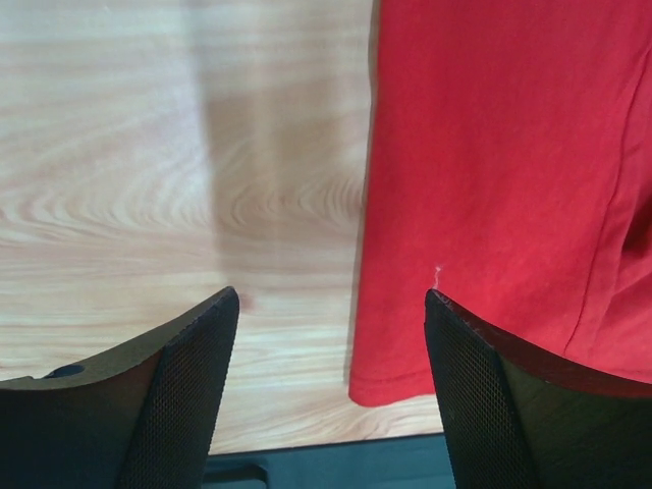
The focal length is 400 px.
Operator: Determine whether the point at 97,184 is positioned at a distance of less than 200 millimeters from the camera. (Y/N)
Robot: Y
Operator: Could you tell me how far apart the point at 198,288 and the point at 78,466 really are (mm)? A rough figure will do.
Robot: 136
Operator: Is the point at 573,336 or is the point at 78,466 the farther one from the camera?
Robot: point at 573,336
Operator: Please report the distance between the lens and the point at 349,460. In mm, please. A rough figure will do.
Robot: 262
Operator: What's the depth to the point at 631,338 (mm)? A rough figure will do.
Robot: 221
Operator: From the camera, how far is the point at 198,288 (mm)? A rough figure will do.
Robot: 194
